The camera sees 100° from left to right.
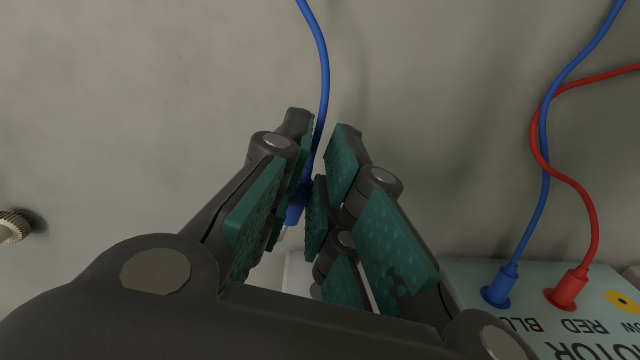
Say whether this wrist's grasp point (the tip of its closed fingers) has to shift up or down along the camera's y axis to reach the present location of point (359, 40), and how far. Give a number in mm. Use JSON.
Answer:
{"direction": "up", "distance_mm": 84}

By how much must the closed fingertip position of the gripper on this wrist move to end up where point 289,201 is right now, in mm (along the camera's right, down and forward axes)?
(-11, 13, 17)

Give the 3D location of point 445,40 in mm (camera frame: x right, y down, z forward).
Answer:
(77, -86, 168)

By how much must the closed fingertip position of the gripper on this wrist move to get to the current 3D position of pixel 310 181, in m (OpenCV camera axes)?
(0.000, 0.002, 0.018)

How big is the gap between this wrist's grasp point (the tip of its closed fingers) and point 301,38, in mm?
93

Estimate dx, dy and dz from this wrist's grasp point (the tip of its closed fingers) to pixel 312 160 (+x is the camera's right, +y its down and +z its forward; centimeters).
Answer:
(0.2, -0.9, 1.0)

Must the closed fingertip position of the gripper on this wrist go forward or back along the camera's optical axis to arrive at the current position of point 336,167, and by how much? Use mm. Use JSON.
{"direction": "back", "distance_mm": 21}

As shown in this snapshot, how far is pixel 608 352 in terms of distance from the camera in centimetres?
18.5

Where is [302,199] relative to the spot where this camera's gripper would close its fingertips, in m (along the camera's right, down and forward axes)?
(-0.004, 0.012, 0.016)

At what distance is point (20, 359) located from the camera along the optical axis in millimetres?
23

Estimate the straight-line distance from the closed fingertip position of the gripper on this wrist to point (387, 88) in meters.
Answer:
0.09

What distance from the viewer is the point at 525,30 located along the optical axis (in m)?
0.17

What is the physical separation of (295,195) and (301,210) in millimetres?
12

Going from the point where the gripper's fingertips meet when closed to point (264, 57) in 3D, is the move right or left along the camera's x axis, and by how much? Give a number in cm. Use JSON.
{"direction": "left", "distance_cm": 2.9}

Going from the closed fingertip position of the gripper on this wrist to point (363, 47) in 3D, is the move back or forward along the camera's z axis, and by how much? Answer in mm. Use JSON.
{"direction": "forward", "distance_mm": 40}

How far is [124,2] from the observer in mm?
156

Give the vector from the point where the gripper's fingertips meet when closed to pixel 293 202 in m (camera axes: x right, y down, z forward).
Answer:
(-0.009, 0.013, 0.017)

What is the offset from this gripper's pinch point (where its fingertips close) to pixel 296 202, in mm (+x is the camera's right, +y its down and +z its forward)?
(-7, 13, 17)

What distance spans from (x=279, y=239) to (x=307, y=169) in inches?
2.00
